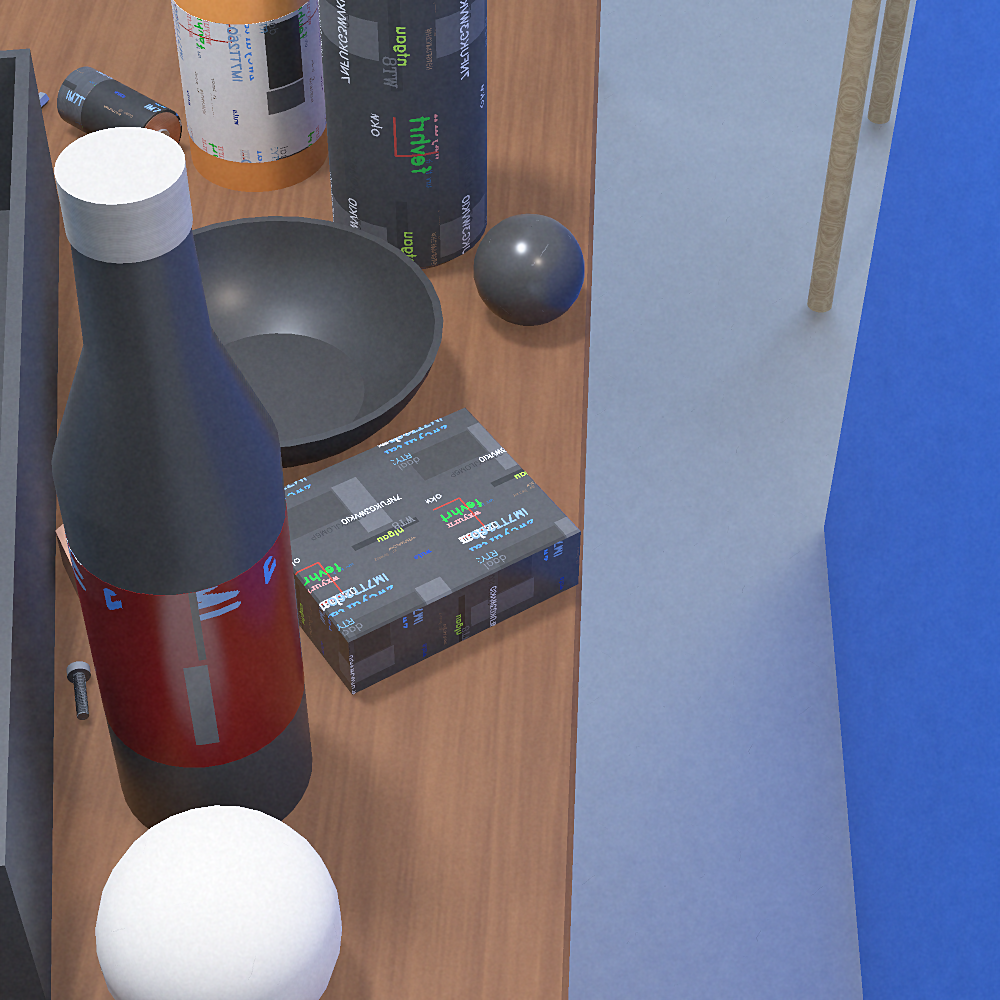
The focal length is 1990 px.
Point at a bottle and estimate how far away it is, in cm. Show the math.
Pixel: (173, 504)
Endpoints: (56, 489), (281, 464)
Apparent size = sqrt((281 - 56)^2 + (489 - 464)^2) = 226 px
Actual size: about 5.8 cm
Depth = focal length * actual size / apparent size = 1990 * 5.8 / 226 = 51.1 cm
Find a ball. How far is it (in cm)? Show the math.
Pixel: (529, 269)
Endpoints: (529, 214), (529, 325)
Apparent size = 325 - 214 = 111 px
Actual size: about 4.2 cm
Depth = focal length * actual size / apparent size = 1990 * 4.2 / 111 = 75.3 cm
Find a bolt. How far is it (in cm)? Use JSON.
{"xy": [79, 680], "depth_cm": 64.3}
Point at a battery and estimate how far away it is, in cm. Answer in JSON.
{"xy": [111, 105], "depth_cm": 83.5}
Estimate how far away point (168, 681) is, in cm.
54.8
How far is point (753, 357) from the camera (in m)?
2.176
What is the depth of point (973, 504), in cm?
126.7
